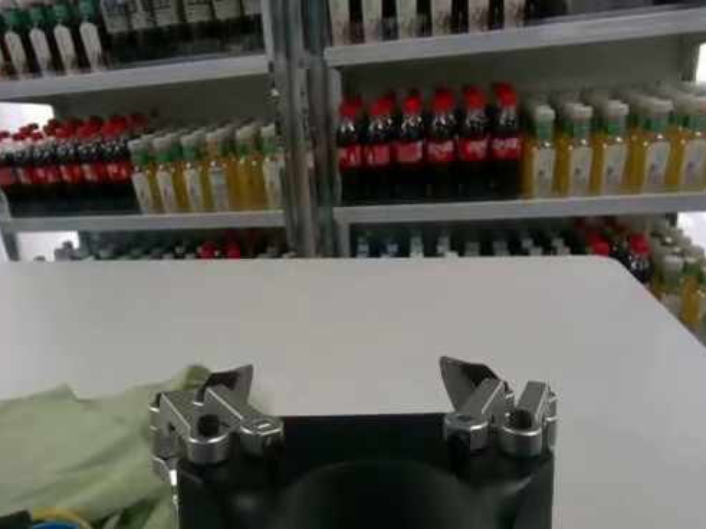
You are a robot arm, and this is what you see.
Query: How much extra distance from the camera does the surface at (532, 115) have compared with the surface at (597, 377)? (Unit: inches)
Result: About 27.1 in.
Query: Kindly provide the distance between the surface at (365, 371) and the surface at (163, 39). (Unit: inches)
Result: About 42.6 in.
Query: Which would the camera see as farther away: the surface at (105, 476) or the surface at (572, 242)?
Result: The surface at (572, 242).
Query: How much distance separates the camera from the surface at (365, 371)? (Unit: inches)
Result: About 16.0 in.
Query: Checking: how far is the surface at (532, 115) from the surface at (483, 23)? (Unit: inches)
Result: About 8.8 in.
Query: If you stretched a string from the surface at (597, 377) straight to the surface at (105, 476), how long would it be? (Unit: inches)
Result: About 14.6 in.
